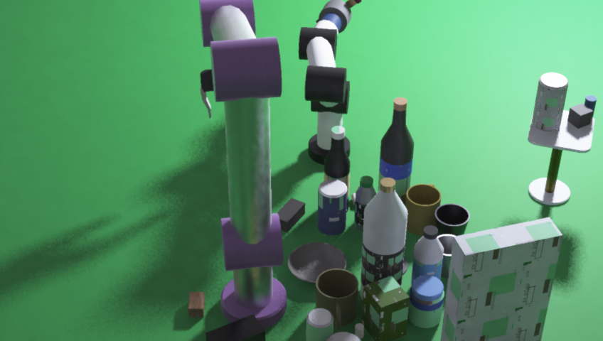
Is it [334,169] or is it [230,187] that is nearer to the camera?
[230,187]

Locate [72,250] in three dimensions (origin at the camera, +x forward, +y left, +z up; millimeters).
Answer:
(2361, 521, -182)

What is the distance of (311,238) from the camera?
7.857 feet

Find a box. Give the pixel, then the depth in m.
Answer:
(501, 283), 2.003 m

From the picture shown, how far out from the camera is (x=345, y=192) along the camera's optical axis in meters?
2.338

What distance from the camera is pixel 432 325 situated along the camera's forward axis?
85.31 inches

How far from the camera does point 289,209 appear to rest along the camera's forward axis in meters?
2.426

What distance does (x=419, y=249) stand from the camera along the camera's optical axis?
7.137 feet

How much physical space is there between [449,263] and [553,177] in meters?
0.406

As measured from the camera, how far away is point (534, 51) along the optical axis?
3035mm

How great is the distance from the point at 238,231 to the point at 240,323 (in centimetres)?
20.2

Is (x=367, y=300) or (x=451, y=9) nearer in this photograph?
(x=367, y=300)

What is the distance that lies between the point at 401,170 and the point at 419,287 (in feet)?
1.119

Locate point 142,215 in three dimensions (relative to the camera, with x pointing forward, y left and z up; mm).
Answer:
(2457, 375, -107)

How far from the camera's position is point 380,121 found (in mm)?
2757

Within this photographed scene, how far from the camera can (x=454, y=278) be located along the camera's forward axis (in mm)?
2003

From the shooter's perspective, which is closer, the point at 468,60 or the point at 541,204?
the point at 541,204

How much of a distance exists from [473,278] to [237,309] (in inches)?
20.02
